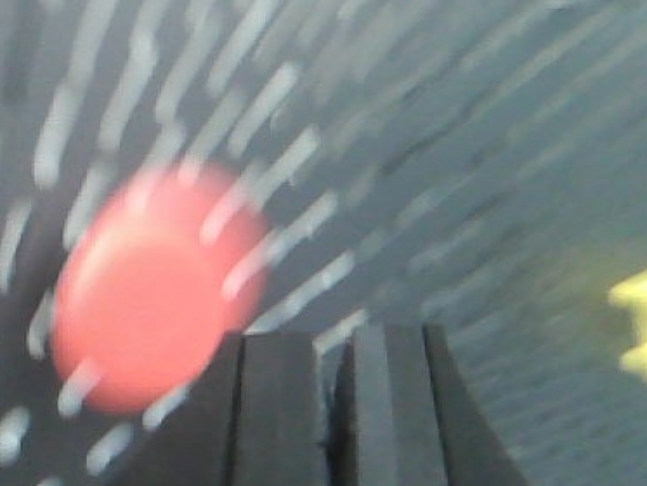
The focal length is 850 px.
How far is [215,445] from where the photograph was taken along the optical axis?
0.087 m

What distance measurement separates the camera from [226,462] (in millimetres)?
85

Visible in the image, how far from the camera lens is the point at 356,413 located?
9.4 centimetres

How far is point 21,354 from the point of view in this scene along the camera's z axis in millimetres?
193

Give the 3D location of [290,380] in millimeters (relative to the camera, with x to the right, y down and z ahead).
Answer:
(-4, 16, 100)

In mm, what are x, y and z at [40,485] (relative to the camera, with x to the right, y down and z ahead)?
(-65, 55, 203)

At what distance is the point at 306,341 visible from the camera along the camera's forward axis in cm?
10.8

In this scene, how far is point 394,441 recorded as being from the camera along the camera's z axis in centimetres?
8.9

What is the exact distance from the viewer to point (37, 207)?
7.53 inches

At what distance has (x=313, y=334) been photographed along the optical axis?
0.829 ft

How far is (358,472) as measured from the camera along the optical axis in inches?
3.35

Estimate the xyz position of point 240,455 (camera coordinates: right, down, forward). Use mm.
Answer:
(-8, 21, 86)
